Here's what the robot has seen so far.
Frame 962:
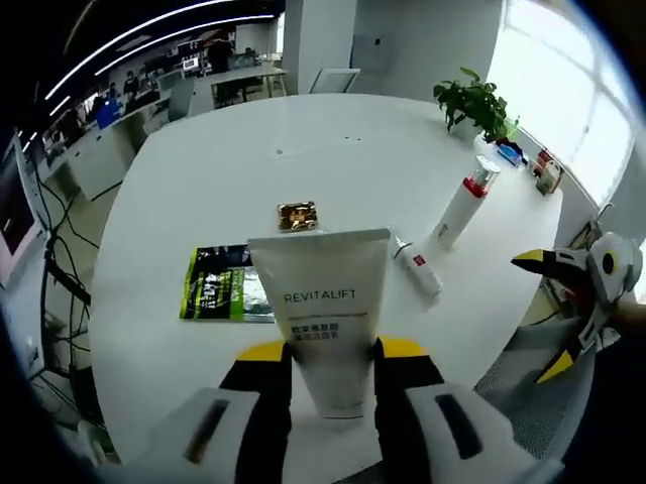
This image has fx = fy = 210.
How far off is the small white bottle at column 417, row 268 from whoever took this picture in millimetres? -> 273
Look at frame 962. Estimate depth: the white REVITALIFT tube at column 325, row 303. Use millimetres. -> 87
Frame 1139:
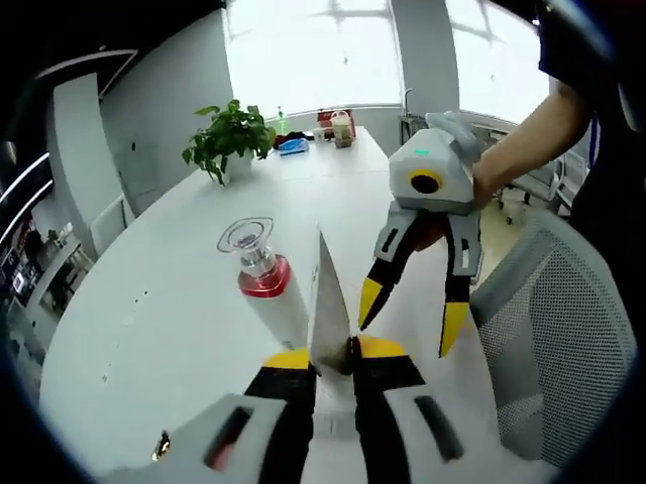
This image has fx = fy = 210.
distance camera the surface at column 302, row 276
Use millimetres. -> 332
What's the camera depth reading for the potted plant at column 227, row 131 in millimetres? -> 635
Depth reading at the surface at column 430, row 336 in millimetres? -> 219
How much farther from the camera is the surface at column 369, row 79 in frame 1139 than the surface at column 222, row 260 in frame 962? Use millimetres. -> 1409
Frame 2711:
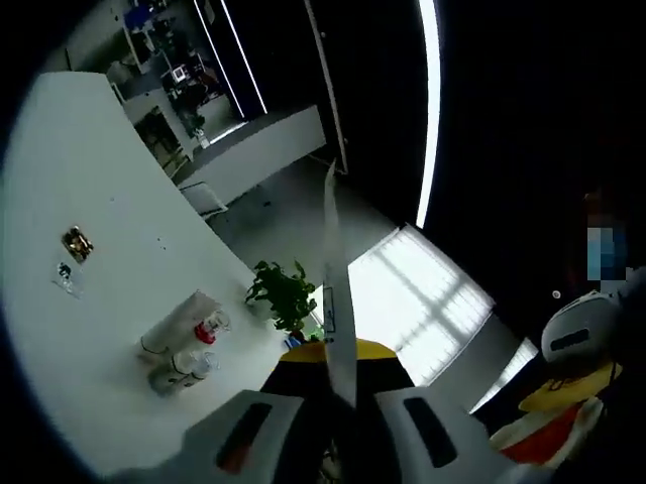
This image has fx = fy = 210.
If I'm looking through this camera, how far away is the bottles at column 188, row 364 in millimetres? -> 206
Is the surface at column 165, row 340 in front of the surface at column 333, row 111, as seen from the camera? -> Yes.
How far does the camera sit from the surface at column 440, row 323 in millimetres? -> 2149
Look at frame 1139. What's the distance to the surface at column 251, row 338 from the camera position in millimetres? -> 250
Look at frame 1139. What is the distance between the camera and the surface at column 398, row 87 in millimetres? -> 1715
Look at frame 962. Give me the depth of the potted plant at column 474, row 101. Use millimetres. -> 567
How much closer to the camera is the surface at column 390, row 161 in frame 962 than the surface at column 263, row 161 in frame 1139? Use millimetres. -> 466
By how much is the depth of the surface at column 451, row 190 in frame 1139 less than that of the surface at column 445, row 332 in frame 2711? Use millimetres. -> 1926
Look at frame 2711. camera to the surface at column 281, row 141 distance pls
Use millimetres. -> 2768
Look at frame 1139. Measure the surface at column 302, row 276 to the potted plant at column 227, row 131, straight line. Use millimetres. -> 633
